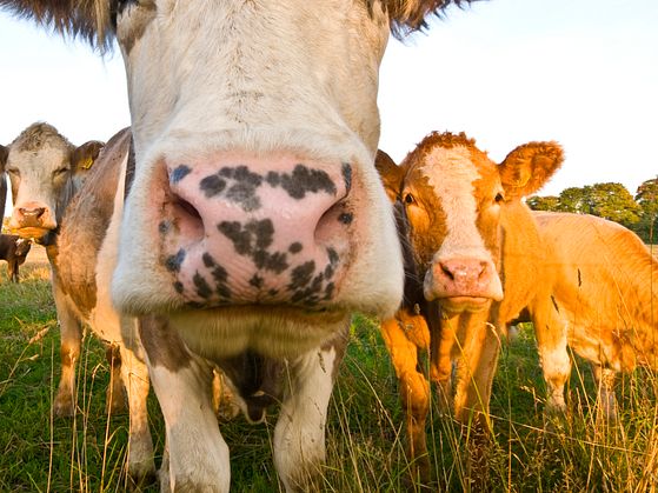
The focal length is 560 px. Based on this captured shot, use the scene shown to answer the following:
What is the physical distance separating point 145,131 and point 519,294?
352cm

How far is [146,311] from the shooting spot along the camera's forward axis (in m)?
1.33

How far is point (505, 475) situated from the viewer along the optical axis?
8.62 feet

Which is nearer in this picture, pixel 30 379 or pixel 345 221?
pixel 345 221

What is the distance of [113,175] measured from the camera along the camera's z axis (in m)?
3.80

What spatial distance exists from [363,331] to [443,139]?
4.26 meters

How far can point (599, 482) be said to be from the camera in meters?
2.37

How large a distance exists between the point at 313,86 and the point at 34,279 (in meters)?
15.1

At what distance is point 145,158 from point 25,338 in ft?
19.6

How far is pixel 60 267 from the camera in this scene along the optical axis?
4.51 meters

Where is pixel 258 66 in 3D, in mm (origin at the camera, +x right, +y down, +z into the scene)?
(-190, -483, 1491)

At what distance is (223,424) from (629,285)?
13.0 feet

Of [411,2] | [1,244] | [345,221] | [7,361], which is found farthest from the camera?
[1,244]

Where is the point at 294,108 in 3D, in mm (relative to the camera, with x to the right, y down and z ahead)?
(-87, -347, 1407)

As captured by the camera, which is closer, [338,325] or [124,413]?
[338,325]

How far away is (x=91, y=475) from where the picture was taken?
9.23 feet

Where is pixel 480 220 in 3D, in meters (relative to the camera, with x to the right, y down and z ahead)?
(0.98, -0.17, 3.73)

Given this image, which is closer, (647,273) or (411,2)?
(411,2)

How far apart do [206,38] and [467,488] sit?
1.97 m

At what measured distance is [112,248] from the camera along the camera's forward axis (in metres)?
3.42

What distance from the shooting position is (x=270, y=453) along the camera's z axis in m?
3.51

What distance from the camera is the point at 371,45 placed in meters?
2.15

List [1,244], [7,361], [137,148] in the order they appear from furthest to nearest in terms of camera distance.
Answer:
[1,244]
[7,361]
[137,148]
